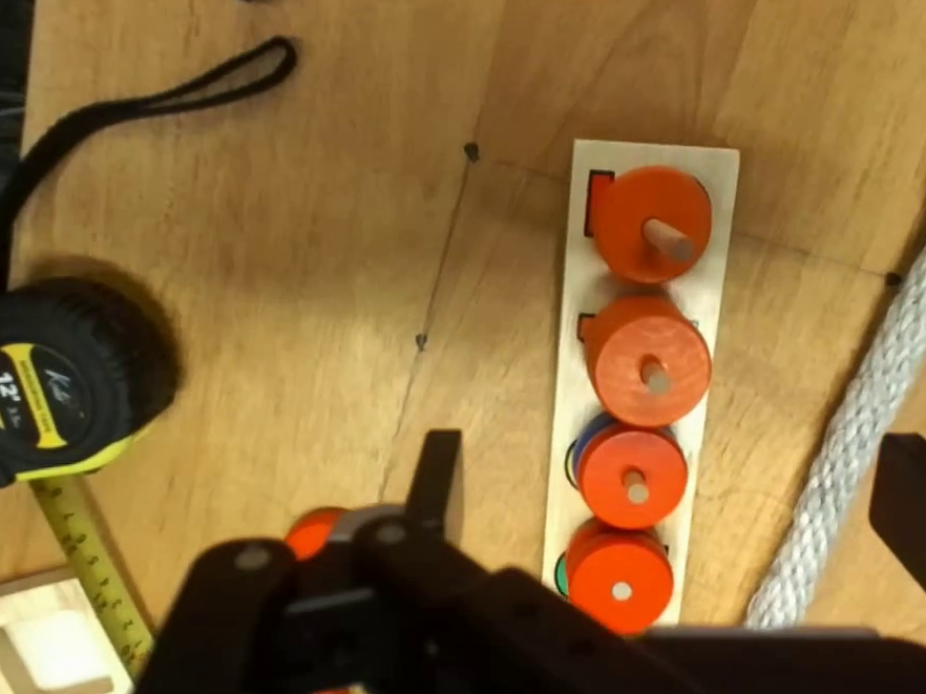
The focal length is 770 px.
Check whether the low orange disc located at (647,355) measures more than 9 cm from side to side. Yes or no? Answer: No.
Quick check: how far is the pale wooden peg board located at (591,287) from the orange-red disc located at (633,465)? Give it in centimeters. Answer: 6.2 cm.
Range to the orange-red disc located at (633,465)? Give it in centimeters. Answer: 25.1 cm.
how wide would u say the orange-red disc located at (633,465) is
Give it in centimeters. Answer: 3.6 cm.
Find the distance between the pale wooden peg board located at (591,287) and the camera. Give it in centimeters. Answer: 26.2 cm.
